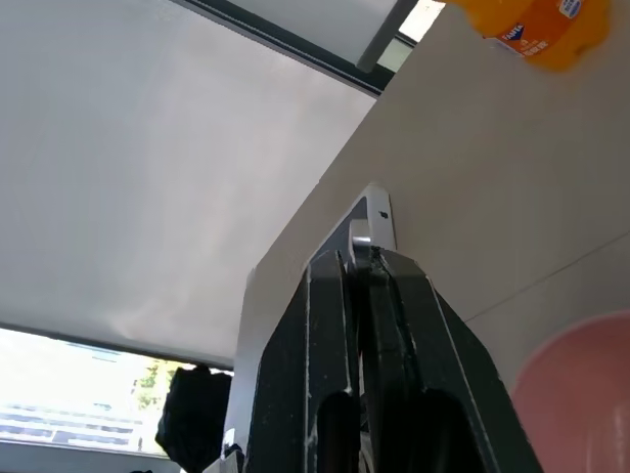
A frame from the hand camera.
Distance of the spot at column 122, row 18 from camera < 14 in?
No.
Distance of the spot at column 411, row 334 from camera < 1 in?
No.
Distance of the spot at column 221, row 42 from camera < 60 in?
Yes.
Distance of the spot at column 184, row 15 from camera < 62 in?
Yes.
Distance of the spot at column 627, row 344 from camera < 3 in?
No.
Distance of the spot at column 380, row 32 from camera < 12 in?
No.
